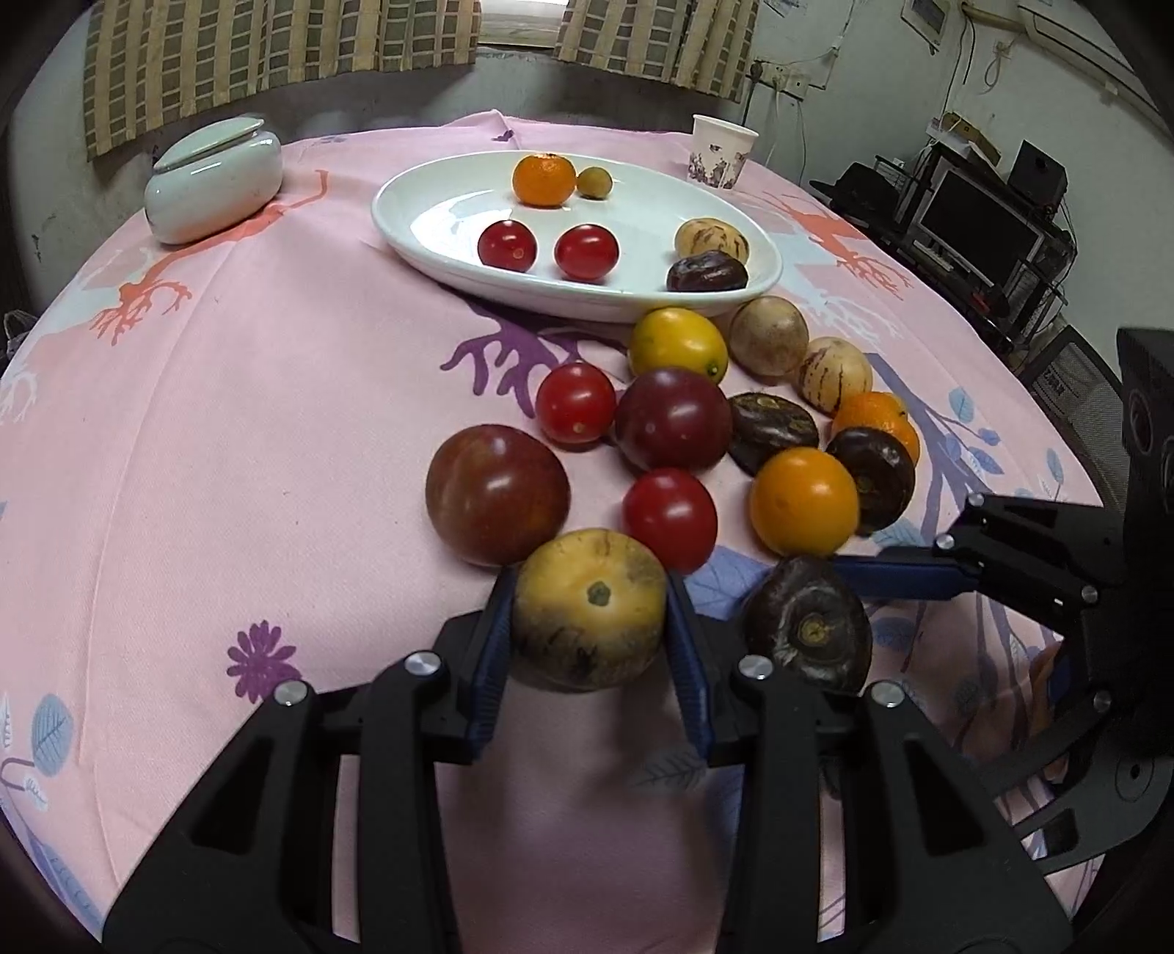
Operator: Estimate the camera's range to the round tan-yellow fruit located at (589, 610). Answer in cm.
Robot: 10
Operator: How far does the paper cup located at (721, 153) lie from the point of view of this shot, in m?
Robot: 0.37
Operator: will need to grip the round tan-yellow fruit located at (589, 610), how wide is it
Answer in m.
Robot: 0.04
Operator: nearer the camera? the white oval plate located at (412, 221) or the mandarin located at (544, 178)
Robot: white oval plate
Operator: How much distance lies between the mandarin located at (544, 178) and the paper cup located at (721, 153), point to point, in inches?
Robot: 9
